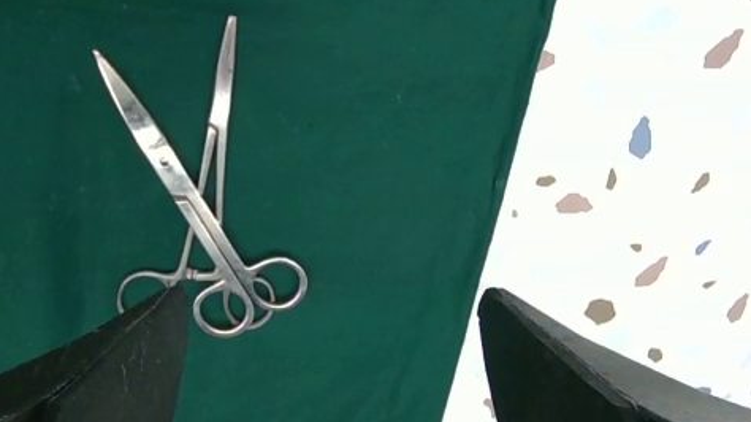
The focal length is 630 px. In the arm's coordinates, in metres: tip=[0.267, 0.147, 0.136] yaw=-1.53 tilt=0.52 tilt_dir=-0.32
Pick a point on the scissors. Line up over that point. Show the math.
Scissors: at (243, 283)
Going straight down, the gripper lands at: (277, 158)
Offset right in the picture: about -0.017 m
Offset up in the picture: about -0.058 m
Picture right, in the arm's axes = (cos(yaw), sin(yaw)) = (cos(-1.53), sin(-1.53)) = (0.041, -0.999)
Picture up, in the arm's axes = (-sin(yaw), cos(yaw)) = (0.999, 0.041)
Move = offset right * picture right + offset up * picture up = -0.017 * (0.041, -0.999) + (-0.058) * (0.999, 0.041) = (-0.059, 0.015) m
Goal = tip + move = (0.267, 0.147) + (-0.059, 0.015) = (0.208, 0.162) m
Length of the move = sqrt((-0.059)^2 + 0.015^2) = 0.061 m
Lined up before moving (within 0.02 m)? 0.061 >= 0.02, so no
